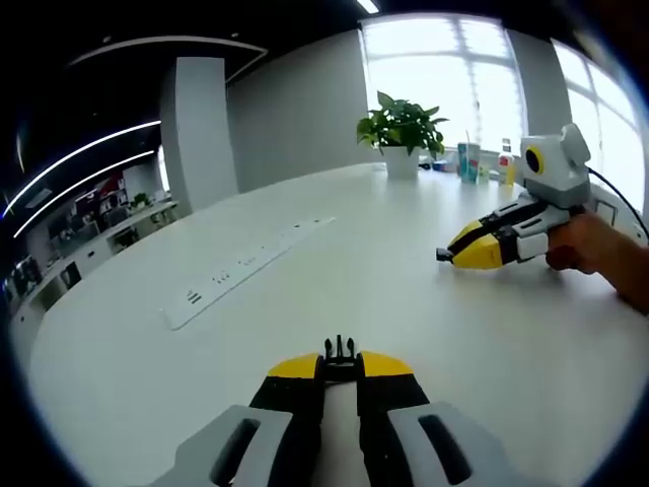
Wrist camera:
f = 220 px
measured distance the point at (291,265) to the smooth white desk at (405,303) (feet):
0.4
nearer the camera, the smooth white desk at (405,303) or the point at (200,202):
smooth white desk at (405,303)
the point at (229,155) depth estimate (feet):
7.0
